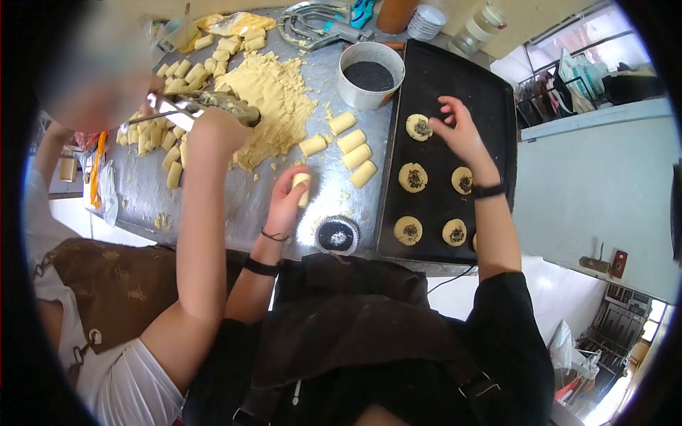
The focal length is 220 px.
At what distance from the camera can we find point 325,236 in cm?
53.2

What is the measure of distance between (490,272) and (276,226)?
38.9 centimetres

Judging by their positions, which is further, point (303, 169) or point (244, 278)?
point (303, 169)

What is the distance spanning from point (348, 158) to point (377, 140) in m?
0.092

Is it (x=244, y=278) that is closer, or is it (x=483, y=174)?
(x=483, y=174)

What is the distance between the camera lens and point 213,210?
0.655ft

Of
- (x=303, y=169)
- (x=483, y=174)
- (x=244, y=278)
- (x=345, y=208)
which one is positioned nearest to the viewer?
(x=483, y=174)

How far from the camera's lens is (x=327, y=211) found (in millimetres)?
534

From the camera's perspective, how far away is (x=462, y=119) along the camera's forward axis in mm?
326

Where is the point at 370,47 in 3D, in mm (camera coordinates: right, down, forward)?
(33, -395, 414)

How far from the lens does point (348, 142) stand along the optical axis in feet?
1.606

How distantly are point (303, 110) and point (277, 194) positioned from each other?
238 mm

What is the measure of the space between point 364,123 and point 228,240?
0.469 metres

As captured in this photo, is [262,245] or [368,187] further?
[368,187]

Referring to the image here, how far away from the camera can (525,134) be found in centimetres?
124.5

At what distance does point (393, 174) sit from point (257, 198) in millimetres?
335

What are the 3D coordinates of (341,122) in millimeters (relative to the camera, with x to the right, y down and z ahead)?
(-34, -211, 482)

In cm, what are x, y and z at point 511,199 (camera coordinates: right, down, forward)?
(45.6, -3.9, 53.0)

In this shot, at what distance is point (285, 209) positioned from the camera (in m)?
0.380

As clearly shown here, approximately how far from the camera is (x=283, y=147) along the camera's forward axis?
0.487m

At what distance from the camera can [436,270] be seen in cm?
56.7

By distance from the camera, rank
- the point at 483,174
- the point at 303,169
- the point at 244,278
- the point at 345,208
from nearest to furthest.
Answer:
1. the point at 483,174
2. the point at 244,278
3. the point at 303,169
4. the point at 345,208

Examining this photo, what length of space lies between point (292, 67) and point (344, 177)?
33.7 cm
